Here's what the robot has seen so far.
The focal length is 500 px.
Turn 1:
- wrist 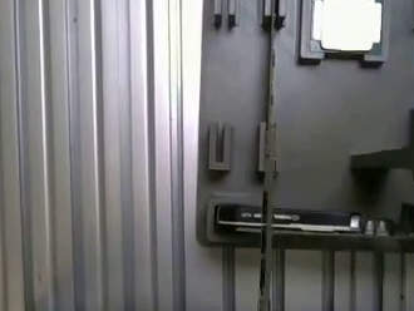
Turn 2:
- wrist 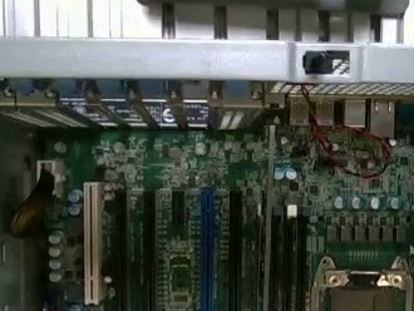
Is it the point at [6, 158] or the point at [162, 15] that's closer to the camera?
the point at [6, 158]
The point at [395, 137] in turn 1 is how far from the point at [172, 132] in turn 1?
approximately 17.1 centimeters
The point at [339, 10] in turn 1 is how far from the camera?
approximately 36.8 centimeters
